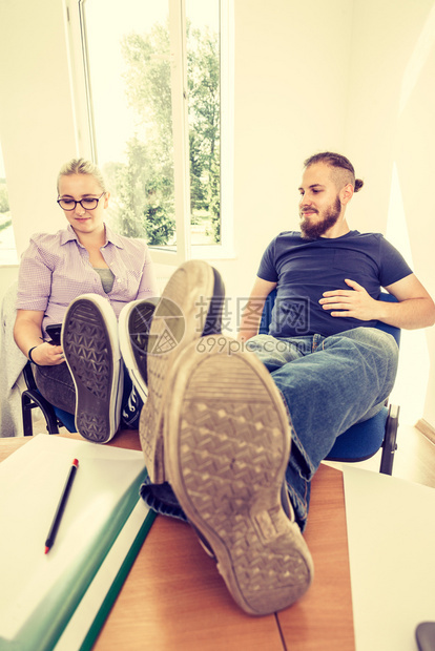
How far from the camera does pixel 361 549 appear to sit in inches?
24.9

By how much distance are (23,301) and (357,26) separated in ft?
8.85

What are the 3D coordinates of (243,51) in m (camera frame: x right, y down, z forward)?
(0.17, -1.84, 2.43)

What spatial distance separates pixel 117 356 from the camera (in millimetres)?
849

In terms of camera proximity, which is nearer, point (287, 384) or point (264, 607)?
point (264, 607)

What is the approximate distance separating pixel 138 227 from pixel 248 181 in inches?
34.8

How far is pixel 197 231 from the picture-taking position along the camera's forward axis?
3092 millimetres

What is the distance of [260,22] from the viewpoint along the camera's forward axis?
7.85 ft

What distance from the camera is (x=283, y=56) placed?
2461 mm

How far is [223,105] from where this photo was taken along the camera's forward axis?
8.82ft

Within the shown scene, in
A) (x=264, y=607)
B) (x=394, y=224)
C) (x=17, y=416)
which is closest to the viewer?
(x=264, y=607)

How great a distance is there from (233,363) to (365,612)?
1.40 ft

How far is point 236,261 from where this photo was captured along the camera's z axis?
9.23 feet

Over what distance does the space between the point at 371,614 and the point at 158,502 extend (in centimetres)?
38

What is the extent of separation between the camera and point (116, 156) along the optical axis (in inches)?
105

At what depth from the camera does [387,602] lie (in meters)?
0.55

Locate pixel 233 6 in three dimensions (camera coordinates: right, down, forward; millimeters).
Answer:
(108, -2116, 2396)

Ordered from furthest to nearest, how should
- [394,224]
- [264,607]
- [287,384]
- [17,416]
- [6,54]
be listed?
[6,54], [394,224], [17,416], [287,384], [264,607]

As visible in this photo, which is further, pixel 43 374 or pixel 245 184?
pixel 245 184

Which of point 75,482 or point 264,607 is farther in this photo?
point 75,482

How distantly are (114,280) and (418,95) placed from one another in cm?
176

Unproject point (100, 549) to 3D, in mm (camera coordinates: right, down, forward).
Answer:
(-195, 374, 602)

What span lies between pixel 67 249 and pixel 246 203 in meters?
1.69
